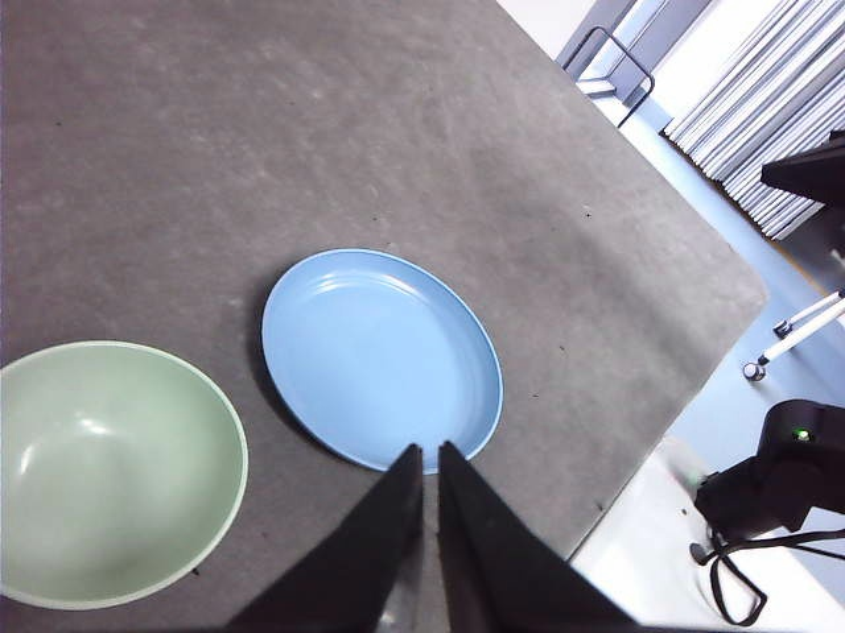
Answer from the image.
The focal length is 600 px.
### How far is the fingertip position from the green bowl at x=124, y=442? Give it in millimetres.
The green bowl at x=124, y=442 is 301 mm away.

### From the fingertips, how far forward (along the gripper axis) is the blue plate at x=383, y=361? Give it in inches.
The blue plate at x=383, y=361 is 13.1 in ahead.

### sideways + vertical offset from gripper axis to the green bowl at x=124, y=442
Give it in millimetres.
The in-plane displacement from the gripper axis to the green bowl at x=124, y=442 amounts to 183 mm to the left and 124 mm down.

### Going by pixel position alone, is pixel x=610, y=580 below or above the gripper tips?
In the picture, pixel x=610, y=580 is below the gripper tips.

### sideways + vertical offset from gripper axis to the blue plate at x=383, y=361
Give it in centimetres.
The gripper should go 4.0 cm to the left and 13.1 cm down.

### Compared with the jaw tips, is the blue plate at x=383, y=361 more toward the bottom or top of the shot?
The blue plate at x=383, y=361 is closer to the top edge than the jaw tips.

